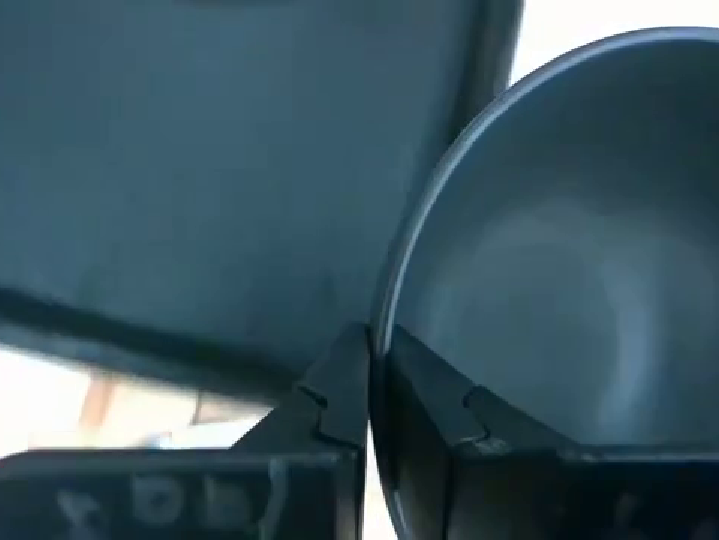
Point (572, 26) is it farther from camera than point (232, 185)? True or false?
true
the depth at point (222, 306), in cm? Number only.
23.1
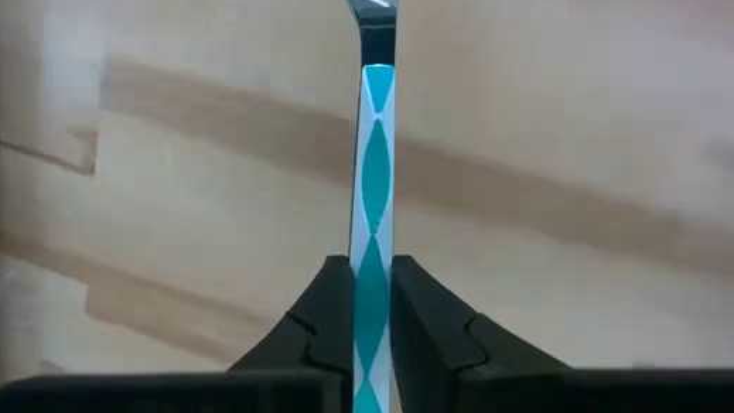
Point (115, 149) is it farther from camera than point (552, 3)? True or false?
true
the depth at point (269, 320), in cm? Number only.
16.4
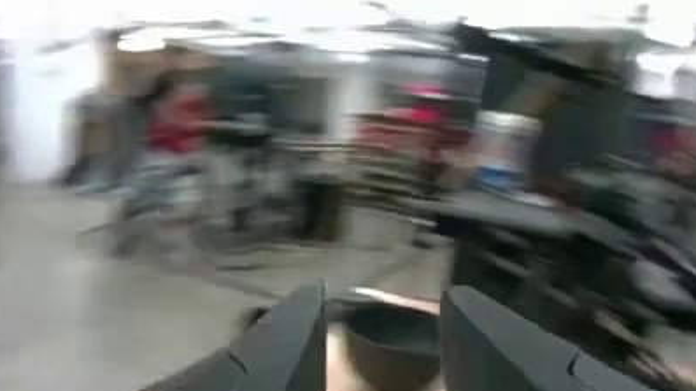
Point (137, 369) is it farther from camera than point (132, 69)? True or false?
false
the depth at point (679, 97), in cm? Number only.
442.6
